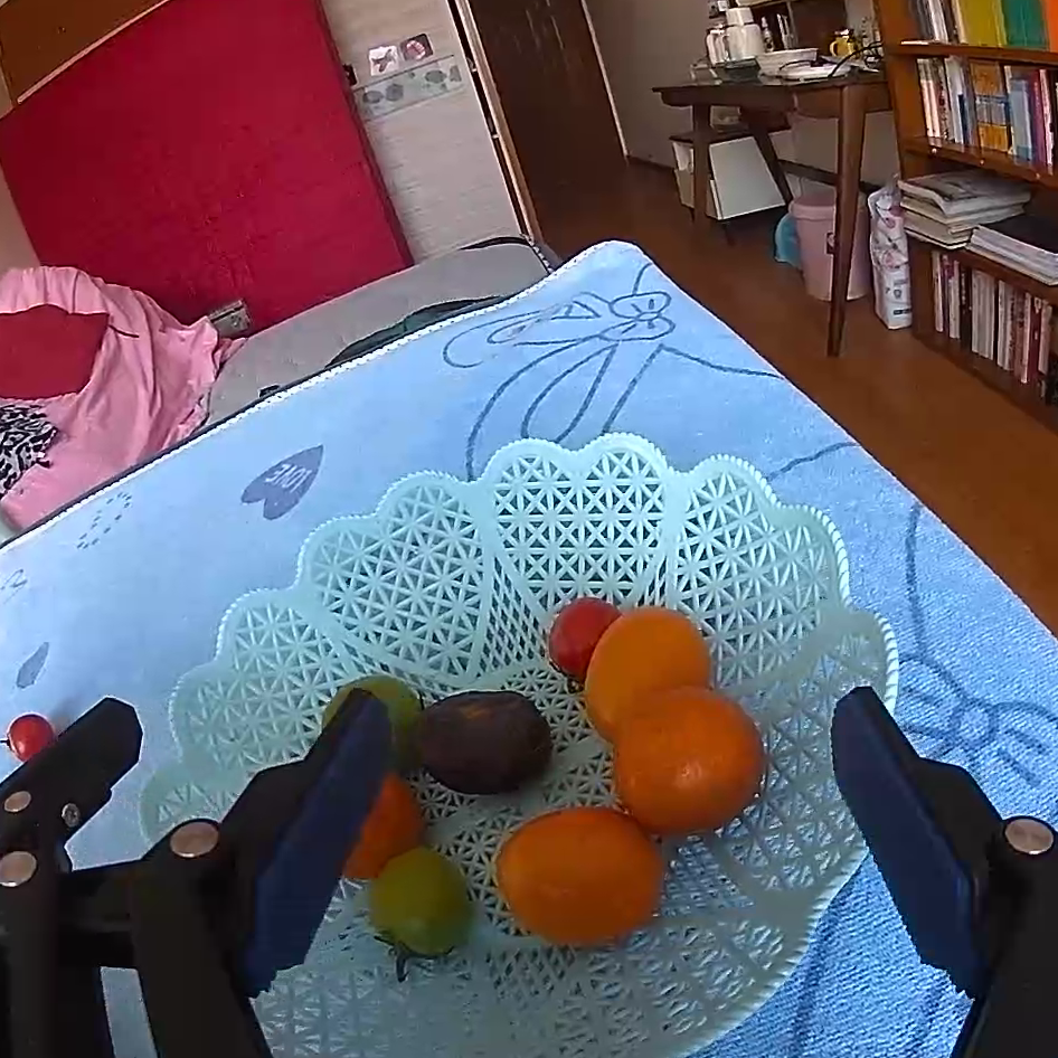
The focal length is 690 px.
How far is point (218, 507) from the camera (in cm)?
40.8
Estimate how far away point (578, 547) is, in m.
0.25
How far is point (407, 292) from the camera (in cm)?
195.1
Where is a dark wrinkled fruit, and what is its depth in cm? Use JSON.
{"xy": [479, 743], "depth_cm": 18.8}
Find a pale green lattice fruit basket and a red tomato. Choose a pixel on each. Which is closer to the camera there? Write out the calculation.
Pale green lattice fruit basket: pixel (442, 591), depth ≈ 25.4 cm
Red tomato: pixel (578, 626), depth ≈ 22.1 cm
Comparison: 22.1 < 25.4
Closer: red tomato
